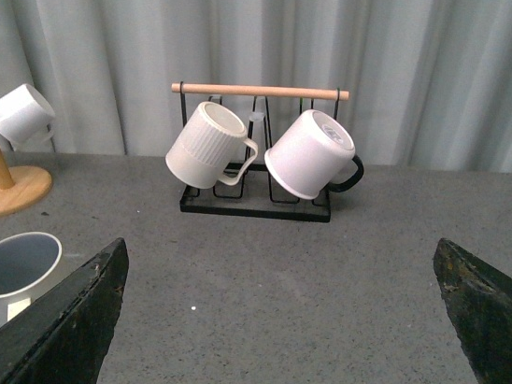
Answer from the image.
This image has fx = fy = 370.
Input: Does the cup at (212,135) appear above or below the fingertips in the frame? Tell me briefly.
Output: The cup at (212,135) appears above the fingertips in the frame.
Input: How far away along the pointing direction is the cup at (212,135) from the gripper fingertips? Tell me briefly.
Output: Still 351mm.
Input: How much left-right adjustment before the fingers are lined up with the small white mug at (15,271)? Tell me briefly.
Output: For the small white mug at (15,271): 236mm left.
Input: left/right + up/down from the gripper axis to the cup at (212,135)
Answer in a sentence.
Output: It's 48mm left and 136mm down.
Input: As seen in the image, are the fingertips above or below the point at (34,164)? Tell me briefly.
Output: In the image, the fingertips are below the point at (34,164).
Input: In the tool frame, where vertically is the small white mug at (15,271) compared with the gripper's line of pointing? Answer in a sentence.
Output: You need 207mm down.
